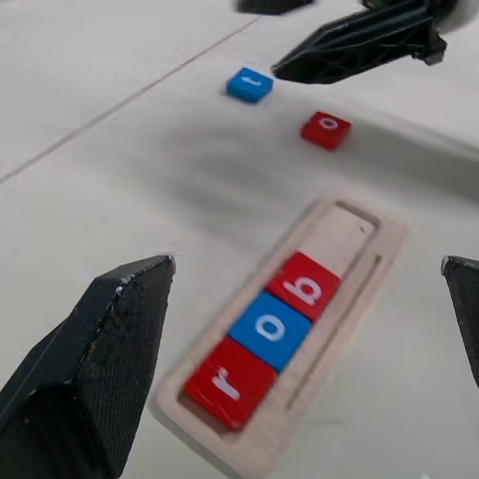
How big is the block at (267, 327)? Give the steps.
Physical size: about 3.1 cm
Edges: (244, 310), (296, 348)
Size in pixels = sqrt((296 - 244)^2 + (348 - 310)^2) = 64 px
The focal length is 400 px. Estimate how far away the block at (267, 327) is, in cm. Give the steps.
Distance from the camera = focal length * physical size / size in pixels = 400 * 3.1 / 64 = 19.4 cm
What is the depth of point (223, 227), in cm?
22.8
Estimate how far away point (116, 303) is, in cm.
6.9
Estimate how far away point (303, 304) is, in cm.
20.1
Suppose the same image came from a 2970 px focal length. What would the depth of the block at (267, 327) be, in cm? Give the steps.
Distance from the camera = focal length * physical size / size in pixels = 2970 * 3.1 / 64 = 143.9 cm
